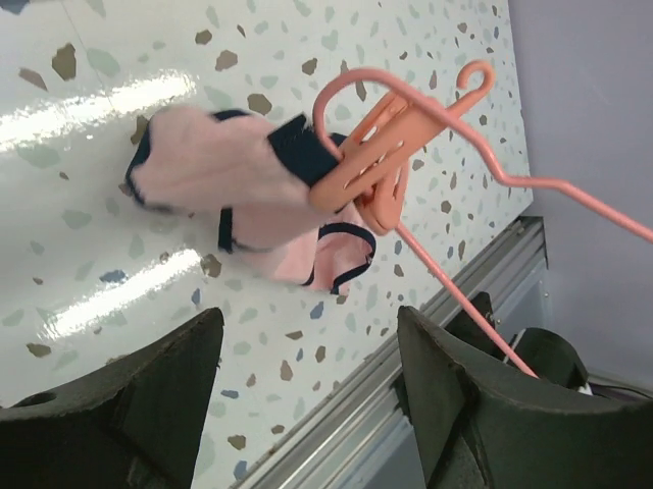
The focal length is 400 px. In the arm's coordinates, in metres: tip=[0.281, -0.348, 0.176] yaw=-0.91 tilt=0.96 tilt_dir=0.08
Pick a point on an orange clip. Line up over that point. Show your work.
Orange clip: pixel (370, 175)
Where the gripper would land: (169, 265)
Offset right in the picture ~ 0.026 m
Offset up in the picture ~ 0.052 m
Picture right, in the arm's axes = (cos(yaw), sin(yaw)) = (cos(-0.91), sin(-0.91)) = (0.614, -0.790)
Picture up, in the arm's axes = (-sin(yaw), cos(yaw)) = (0.790, 0.614)
Move = offset right * picture right + offset up * picture up = 0.026 * (0.614, -0.790) + 0.052 * (0.790, 0.614) = (0.057, 0.011) m
Target = tip + move = (0.281, -0.348) + (0.057, 0.011) = (0.338, -0.337) m
Length of the move = sqrt(0.057**2 + 0.011**2) = 0.058 m
Lined up before the move (within 0.02 m)? 0.058 >= 0.02, so no
